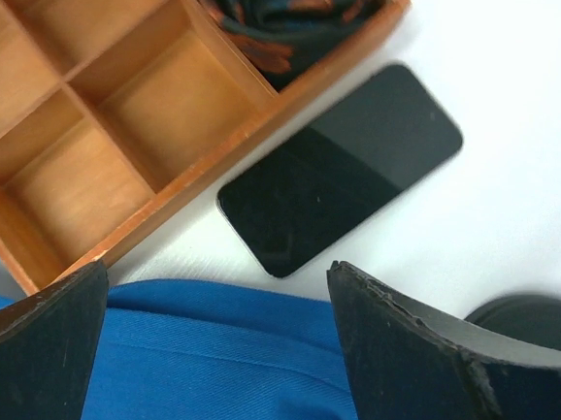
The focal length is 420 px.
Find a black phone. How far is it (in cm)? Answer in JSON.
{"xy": [385, 136], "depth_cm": 25.8}
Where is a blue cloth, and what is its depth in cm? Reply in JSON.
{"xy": [219, 378], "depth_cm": 22.5}
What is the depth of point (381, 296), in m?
0.106
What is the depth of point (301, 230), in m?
0.260
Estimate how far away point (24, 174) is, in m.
0.276
